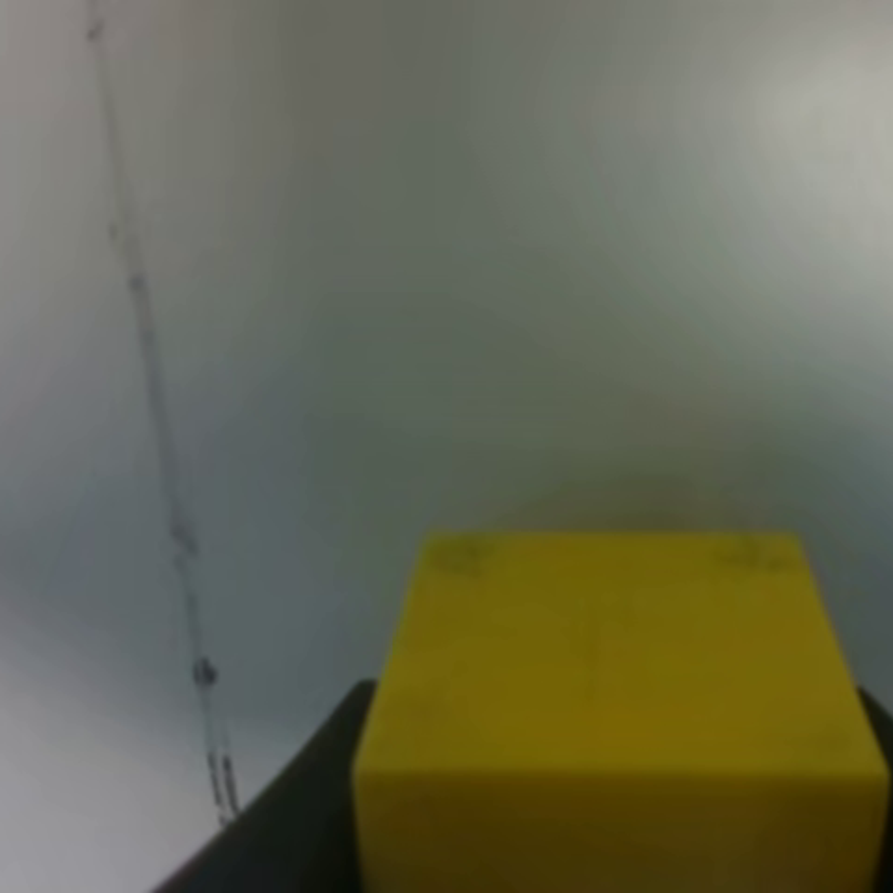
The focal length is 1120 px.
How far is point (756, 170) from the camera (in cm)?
13.2
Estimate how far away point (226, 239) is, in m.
0.14
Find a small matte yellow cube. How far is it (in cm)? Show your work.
Location: (618, 726)
Edge pixels: (369, 712), (864, 712)
Size in the image = 864 − 369 = 495 px
Real size ≈ 4.5 cm
Depth = focal length × real size / size in the image = 1120 × 4.5 / 495 = 10.2 cm
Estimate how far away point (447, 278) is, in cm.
14.0
